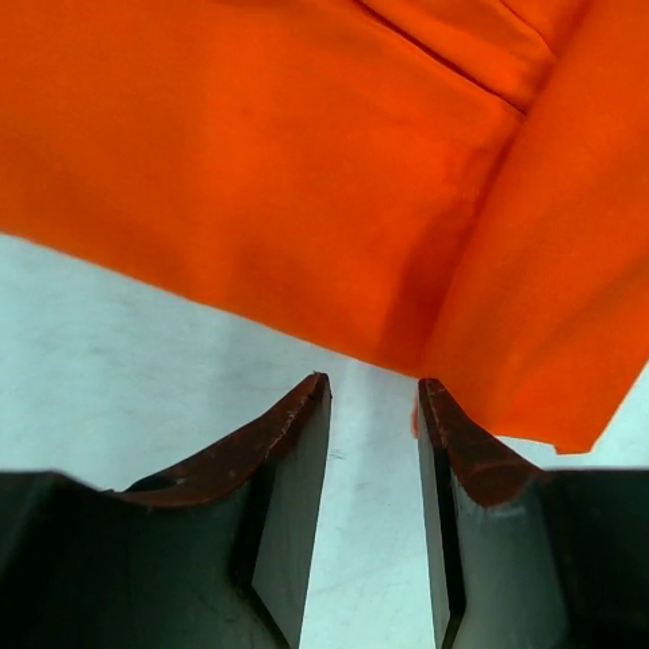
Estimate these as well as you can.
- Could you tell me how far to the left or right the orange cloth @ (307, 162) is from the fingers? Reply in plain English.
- The left/right gap between the gripper fingers and the orange cloth @ (307, 162) measures 2 centimetres to the left.
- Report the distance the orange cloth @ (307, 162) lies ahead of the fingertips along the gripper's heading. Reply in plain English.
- Projected onto the approach axis, the distance from the fingertips to the orange cloth @ (307, 162) comes to 7 centimetres.
